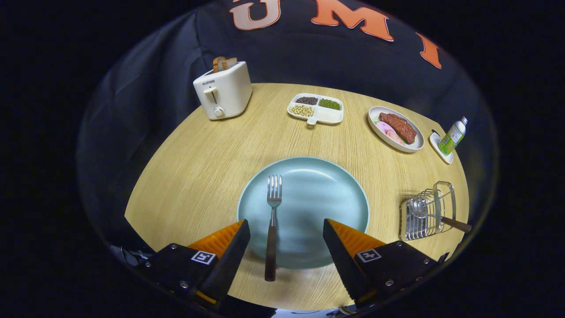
In this image, the depth of the pale blue plate @ (326, 198) is roughly 224 mm.
In this image, the depth of the surface at (377, 108) is roughly 363 mm.
In this image, the depth of the wooden bench @ (198, 168) is roughly 278 mm.
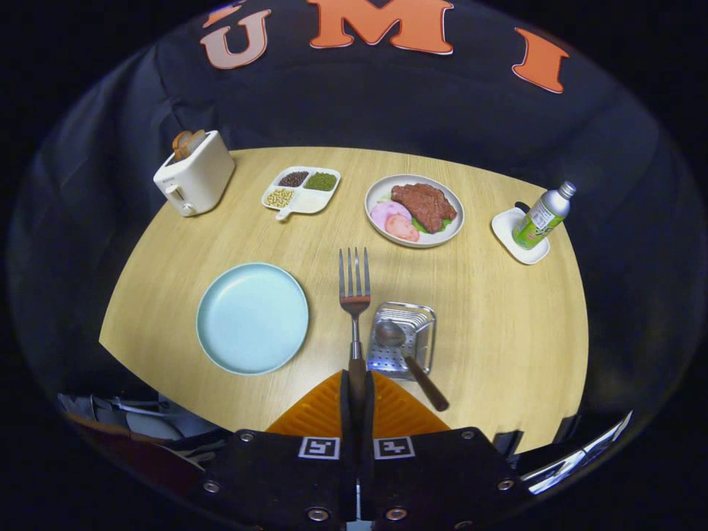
In this image, the depth of the surface at (377, 332) is roughly 321 mm.
In this image, the depth of the round wooden table @ (514, 332) is roughly 328 mm.
In this image, the depth of the white toaster @ (195, 175) is roughly 406 mm.
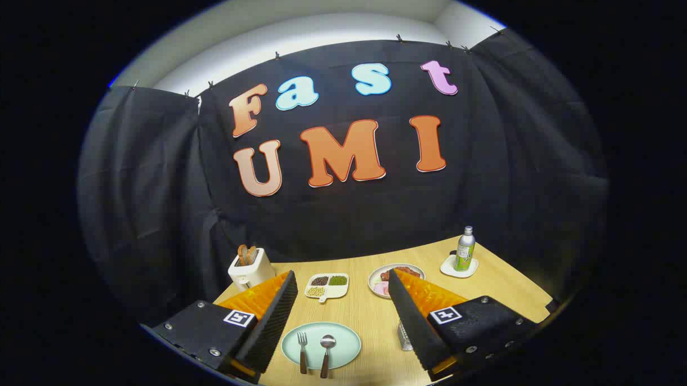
In this image, the depth of the surface at (315, 295) is roughly 534 mm.
In this image, the depth of the toaster @ (250, 268) is roughly 516 mm.
In this image, the depth of the bottle @ (465, 249) is roughly 468 mm.
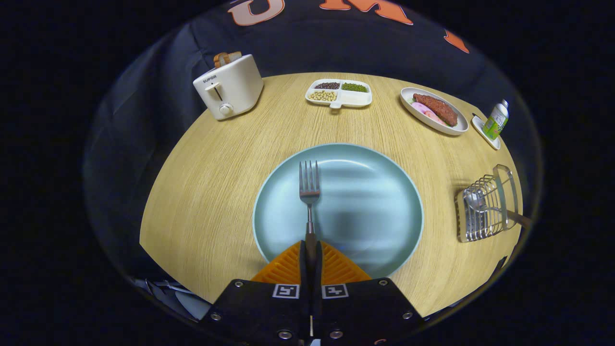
In this image, the depth of the surface at (214, 272) is roughly 155 mm.
In this image, the depth of the white toaster @ (230, 86) is roughly 256 mm.
In this image, the depth of the steel fork @ (309, 192) is roughly 191 mm.
